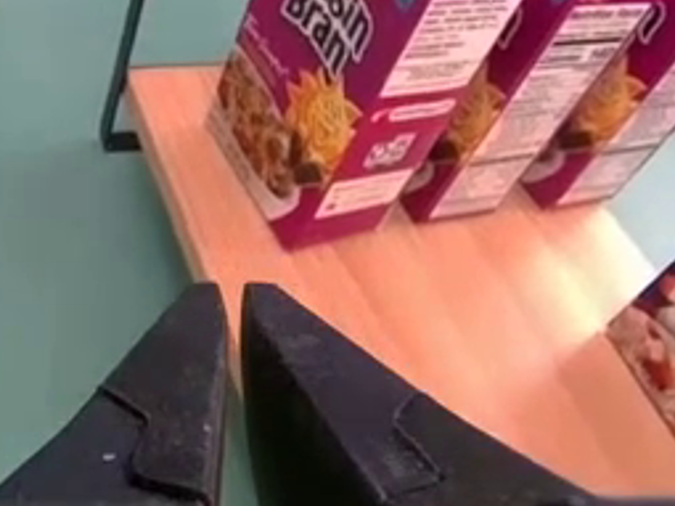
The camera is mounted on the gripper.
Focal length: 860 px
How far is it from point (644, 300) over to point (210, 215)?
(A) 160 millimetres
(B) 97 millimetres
A
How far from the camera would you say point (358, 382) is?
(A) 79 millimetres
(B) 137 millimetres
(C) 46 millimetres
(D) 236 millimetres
A
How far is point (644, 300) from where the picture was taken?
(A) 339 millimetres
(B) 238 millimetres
A
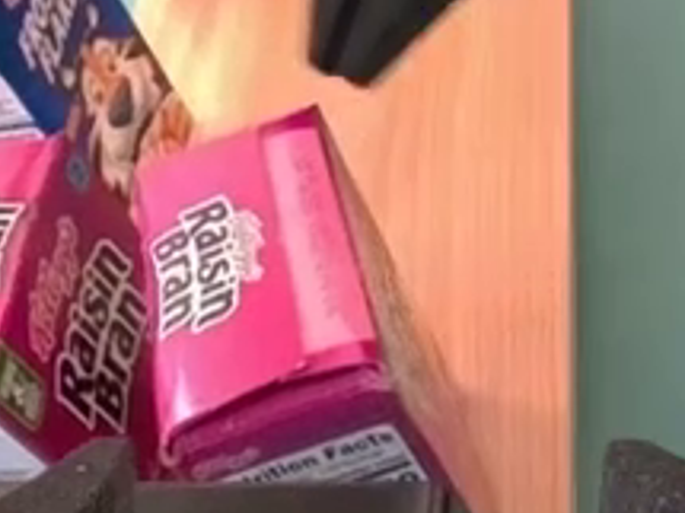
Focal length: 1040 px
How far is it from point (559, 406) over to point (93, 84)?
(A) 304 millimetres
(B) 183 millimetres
B
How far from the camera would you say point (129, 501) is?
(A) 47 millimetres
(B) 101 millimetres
B
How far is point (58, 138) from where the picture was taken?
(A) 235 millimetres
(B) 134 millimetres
A
